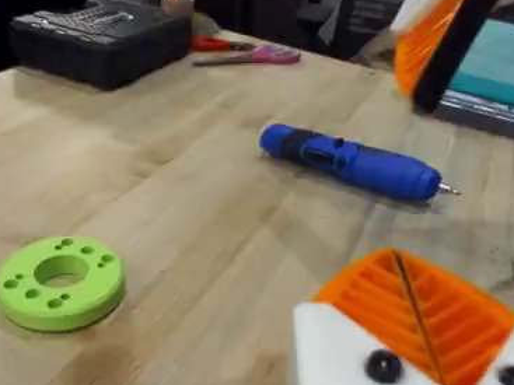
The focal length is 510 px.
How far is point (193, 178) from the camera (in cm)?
54.4
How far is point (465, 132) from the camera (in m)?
0.745
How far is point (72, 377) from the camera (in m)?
0.330
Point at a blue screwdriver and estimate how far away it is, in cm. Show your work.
Location: (348, 161)
Endpoints: (260, 140), (457, 193)
Apparent span = sqrt((457 - 260)^2 + (193 - 140)^2) = 204 px
Physical span ≈ 23.4 cm
Distance from the camera = focal length * physical span / apparent span = 510 * 23.4 / 204 = 58.5 cm
